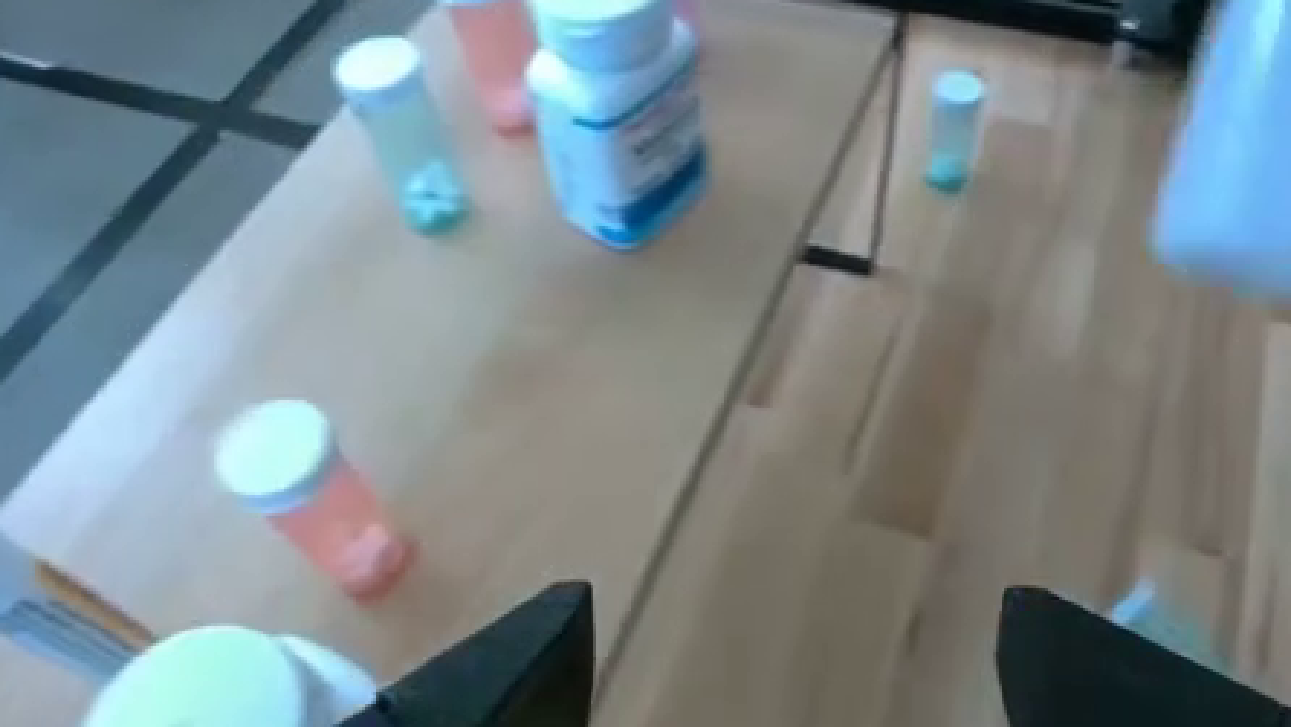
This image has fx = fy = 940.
In screen terms, is the broad white cap at pixel column 218, row 719 up or down from the pink vial at pixel column 484, row 21? down
Image-space vertical direction needed to move the orange label at pixel column 91, row 601 onto the small green-tinted vial at pixel column 400, row 131: up or down? up
If the gripper fingers can only open to 3.5 cm, is the small green-tinted vial at pixel column 400, row 131 narrow enough to fit between them? yes
In which horizontal direction must the orange label at pixel column 91, row 601 be translated to be centred in the frame? right
